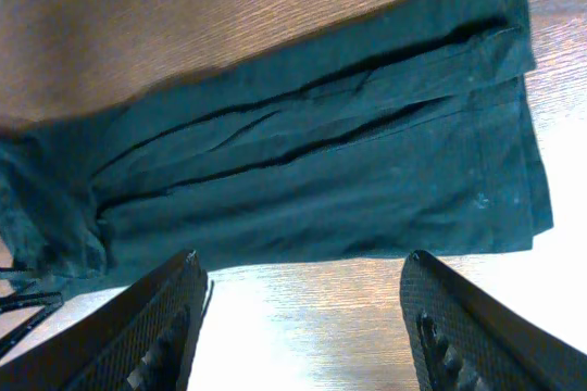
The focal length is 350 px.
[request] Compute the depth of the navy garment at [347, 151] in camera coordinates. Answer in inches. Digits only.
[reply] 10.3
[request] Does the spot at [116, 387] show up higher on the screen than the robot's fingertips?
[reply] no
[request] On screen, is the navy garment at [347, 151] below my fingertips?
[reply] no
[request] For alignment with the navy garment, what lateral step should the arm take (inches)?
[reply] right by 1.3
